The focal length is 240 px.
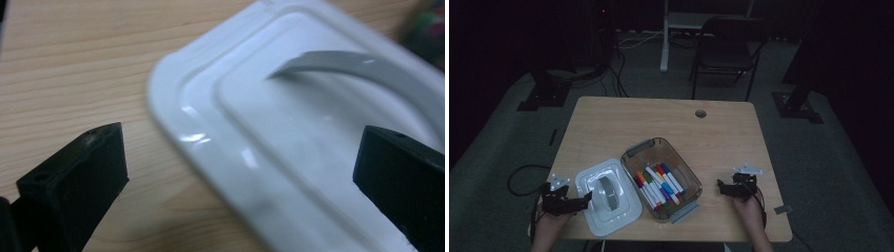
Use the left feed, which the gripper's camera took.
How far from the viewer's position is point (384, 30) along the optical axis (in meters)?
0.206

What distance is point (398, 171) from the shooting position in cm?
6.6

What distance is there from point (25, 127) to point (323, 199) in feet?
0.604

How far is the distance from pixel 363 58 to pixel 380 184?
13.7 cm

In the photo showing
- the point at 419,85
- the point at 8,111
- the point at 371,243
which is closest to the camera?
the point at 371,243

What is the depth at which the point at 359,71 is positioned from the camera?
171mm

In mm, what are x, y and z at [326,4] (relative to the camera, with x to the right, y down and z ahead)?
(87, -101, 201)

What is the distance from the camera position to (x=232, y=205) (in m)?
0.130

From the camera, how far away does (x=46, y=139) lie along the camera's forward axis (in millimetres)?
144

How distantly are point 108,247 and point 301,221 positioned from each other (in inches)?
4.02

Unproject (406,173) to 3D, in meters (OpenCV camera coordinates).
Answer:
(0.048, 0.012, 0.063)

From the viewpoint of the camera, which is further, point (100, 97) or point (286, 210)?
point (100, 97)

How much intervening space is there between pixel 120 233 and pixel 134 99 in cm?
8.3

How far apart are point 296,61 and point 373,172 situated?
114mm

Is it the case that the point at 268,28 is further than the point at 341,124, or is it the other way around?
the point at 268,28

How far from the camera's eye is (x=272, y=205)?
0.132 metres

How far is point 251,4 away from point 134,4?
97 millimetres

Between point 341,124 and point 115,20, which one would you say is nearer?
point 341,124

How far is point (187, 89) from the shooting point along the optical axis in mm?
156

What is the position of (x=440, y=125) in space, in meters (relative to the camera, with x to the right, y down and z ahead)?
(0.145, 0.000, 0.161)

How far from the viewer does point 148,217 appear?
13.0 cm

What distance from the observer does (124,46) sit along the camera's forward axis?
0.180 m

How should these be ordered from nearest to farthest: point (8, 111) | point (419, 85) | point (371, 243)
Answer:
1. point (371, 243)
2. point (8, 111)
3. point (419, 85)
